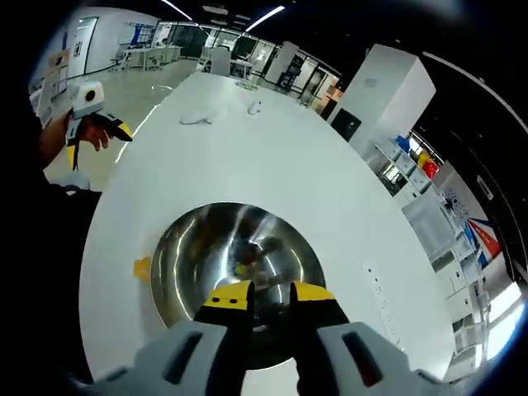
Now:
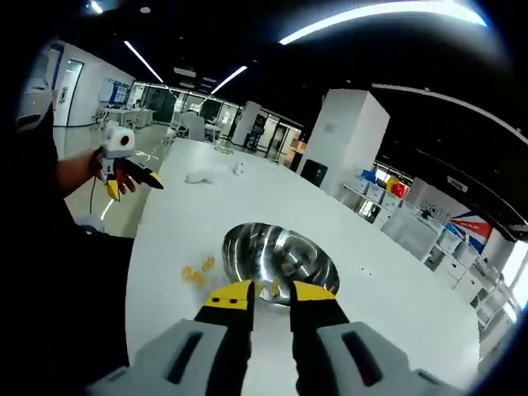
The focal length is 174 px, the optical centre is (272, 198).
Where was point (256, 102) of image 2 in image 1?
[293, 43]
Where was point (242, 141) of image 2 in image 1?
[275, 79]
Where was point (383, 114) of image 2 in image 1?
[429, 84]
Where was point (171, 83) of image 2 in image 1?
[201, 21]
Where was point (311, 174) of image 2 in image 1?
[343, 125]
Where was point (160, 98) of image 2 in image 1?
[189, 35]
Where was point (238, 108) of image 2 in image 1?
[275, 47]
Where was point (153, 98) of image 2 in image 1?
[181, 35]
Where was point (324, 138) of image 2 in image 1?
[363, 91]
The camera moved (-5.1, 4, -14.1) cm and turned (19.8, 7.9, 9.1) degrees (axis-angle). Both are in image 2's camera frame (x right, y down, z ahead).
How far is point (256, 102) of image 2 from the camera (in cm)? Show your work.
Same point in image 1: (293, 43)
Lens distortion: too large to triangulate
Estimated depth ≈ 565.2 cm
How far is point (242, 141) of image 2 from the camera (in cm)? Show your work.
Same point in image 1: (275, 79)
Lens distortion: too large to triangulate
Estimated depth ≈ 606.9 cm
